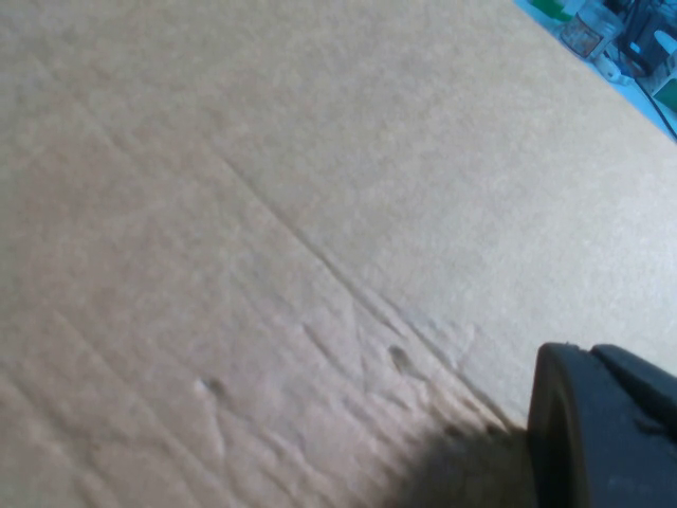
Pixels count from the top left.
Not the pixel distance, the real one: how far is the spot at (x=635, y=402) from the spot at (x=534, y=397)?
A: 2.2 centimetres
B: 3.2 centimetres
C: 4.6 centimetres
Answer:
A
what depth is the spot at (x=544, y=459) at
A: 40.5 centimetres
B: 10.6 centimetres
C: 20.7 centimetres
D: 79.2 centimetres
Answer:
B
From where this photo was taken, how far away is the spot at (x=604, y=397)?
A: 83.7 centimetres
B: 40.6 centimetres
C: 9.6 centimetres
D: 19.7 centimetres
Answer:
C
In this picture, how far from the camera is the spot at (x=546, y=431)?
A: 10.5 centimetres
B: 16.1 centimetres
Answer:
A
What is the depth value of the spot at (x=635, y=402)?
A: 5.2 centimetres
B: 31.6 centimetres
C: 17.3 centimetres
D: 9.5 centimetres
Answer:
D
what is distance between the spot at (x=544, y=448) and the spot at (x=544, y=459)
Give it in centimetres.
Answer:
0.2 centimetres.
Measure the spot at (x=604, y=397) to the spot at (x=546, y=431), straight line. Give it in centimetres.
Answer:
1.3 centimetres.
